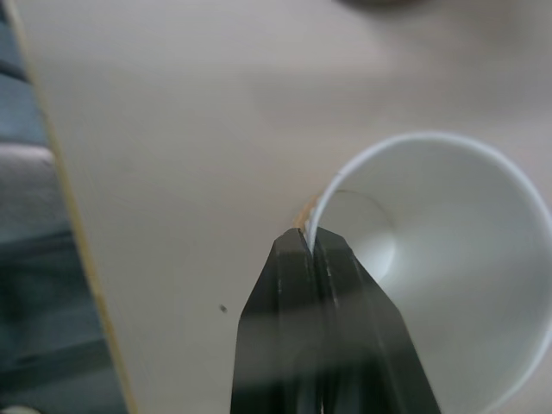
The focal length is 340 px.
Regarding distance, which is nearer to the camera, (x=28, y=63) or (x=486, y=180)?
(x=486, y=180)

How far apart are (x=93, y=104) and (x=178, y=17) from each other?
59 mm

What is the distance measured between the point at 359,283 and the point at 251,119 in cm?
12.4

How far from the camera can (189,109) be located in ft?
0.556

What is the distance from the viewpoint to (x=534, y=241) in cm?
8.8

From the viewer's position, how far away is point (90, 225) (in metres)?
0.169

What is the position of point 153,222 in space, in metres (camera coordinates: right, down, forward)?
(-0.060, 0.008, 0.172)

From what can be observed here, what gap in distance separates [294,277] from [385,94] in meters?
0.143

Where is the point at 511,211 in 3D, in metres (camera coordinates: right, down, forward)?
(0.064, 0.001, 0.090)

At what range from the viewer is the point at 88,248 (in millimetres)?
171

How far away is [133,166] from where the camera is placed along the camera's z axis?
16.9 centimetres

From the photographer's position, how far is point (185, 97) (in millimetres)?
169

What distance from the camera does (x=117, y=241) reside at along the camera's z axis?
0.171 m

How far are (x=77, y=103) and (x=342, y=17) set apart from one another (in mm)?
139

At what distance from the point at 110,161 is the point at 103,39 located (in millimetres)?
59

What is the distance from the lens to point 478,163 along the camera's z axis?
3.35 inches

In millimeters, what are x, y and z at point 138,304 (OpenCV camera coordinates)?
(-68, 50, 174)

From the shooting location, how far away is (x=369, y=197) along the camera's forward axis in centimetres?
15.8

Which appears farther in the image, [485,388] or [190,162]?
[190,162]

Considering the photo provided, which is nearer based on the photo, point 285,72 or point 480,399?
point 480,399

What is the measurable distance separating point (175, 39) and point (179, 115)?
0.037 metres
